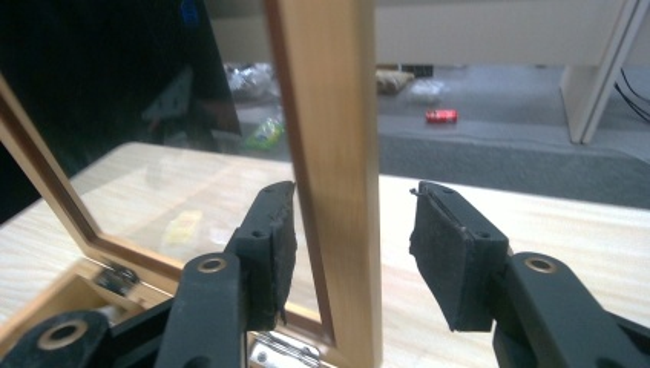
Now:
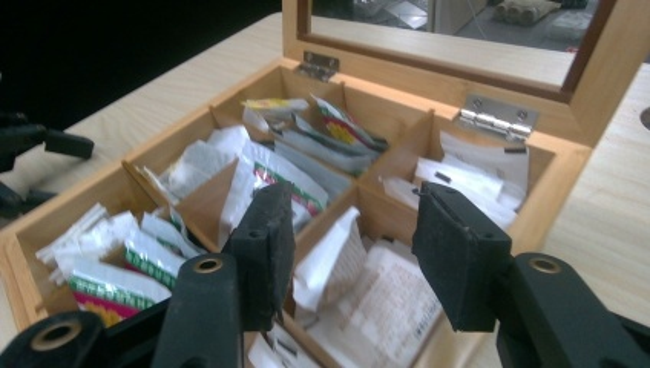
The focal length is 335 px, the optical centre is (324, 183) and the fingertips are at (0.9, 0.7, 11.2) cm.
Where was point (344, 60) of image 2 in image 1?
[140, 272]
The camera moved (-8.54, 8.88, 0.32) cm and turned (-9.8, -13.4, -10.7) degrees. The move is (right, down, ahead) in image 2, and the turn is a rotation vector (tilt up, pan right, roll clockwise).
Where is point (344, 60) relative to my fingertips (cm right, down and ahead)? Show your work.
In image 1: (140, 272)
Lens distortion: small
With the camera's turn undone = (140, 272) rotated by (9.8, 13.4, 10.7) degrees = (228, 183)
Shift in y = 183 - 60 = 123 px
Pixels from centre = 183 - 183 = 0 px
Depth = (focal length * move down - pixels from centre * move ahead) / shift = (335 * 8.88 - 0 * 0.32) / 123 = (2974.8 - 0) / 123 = 2974.8 / 123 = 24.2 cm
Right of the camera = (x - centre x) * depth / focal length = (344 - 324) * 24.2 / 335 = 1.4 cm
Down from the camera = (y - centre y) * depth / focal length = (60 - 183) * 24.2 / 335 = -8.9 cm
Offset = (right, down, depth) - fingertips = (1.4, -8.9, 24.2) - (0.9, 0.7, 11.2) = (0.5, -9.6, 13.0) cm
Between the fingers? no
